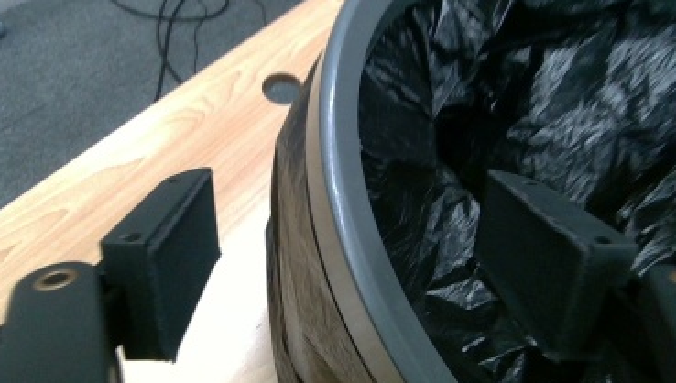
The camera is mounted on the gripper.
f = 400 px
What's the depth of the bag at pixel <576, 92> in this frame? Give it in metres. 0.210 metres
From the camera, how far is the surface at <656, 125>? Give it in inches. 8.0 inches
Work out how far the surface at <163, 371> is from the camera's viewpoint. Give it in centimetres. 31.1 centimetres
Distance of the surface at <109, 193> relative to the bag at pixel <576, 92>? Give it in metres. 0.385 metres
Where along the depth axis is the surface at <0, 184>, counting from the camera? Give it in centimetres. 97.8 centimetres
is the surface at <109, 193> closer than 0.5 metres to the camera yes
